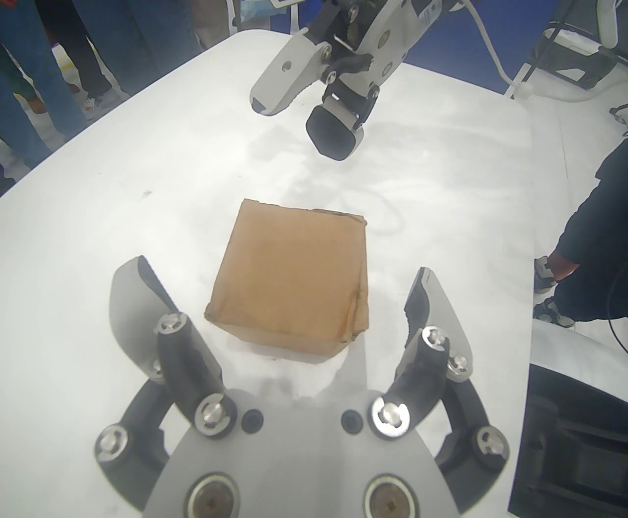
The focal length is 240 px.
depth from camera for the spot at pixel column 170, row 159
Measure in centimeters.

29.1 cm

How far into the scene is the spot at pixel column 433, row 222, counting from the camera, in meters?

0.255 m

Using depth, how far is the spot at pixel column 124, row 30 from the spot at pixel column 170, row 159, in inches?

34.7 in

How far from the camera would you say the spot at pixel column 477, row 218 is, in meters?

0.260 m

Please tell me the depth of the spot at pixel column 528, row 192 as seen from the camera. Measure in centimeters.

28.2 cm

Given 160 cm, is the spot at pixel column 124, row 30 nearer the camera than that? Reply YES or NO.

YES

